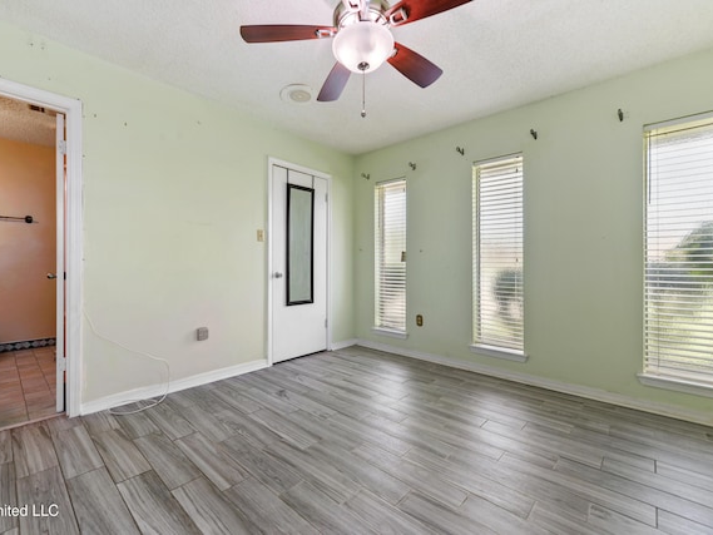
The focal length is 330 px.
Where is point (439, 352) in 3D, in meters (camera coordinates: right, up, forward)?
(0.90, -0.94, 3.65)

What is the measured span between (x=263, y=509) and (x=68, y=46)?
3134mm

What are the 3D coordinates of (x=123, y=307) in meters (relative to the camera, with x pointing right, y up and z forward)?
(-1.79, -0.31, 2.50)

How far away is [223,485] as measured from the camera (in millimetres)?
1619

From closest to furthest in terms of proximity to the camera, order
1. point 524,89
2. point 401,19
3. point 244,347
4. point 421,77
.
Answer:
point 401,19
point 421,77
point 524,89
point 244,347

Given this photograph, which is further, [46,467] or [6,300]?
[6,300]

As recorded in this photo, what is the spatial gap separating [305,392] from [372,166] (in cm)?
286

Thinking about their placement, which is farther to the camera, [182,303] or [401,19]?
[182,303]

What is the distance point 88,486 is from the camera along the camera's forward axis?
62.2 inches

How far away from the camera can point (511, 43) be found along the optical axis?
2.21m

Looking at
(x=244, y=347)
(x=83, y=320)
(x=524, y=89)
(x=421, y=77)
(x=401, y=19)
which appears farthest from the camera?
(x=244, y=347)

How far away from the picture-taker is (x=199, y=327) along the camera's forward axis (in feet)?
9.63

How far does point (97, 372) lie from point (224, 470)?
140 cm

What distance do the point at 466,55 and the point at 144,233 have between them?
2756mm

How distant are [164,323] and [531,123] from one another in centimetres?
365

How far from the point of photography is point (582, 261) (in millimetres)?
2782

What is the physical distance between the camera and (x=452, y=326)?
3.54 m

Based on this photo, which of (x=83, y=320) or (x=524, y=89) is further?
(x=524, y=89)

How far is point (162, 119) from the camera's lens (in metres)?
2.69

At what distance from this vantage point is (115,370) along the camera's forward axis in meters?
2.46

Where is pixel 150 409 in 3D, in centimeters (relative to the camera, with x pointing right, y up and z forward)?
(-153, -105, 243)

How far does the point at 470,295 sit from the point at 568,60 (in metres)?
2.06

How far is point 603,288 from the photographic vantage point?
269cm
